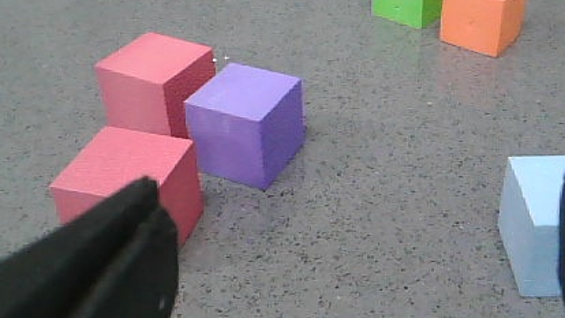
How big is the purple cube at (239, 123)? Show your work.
Actual span ≈ 9.1 cm
Edge pixels: (186, 111), (303, 138)
Span in the image = √((303 - 186)² + (138 - 111)²) = 120 px
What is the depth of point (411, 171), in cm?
49.4
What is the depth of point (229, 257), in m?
0.419
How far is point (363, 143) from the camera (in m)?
0.520
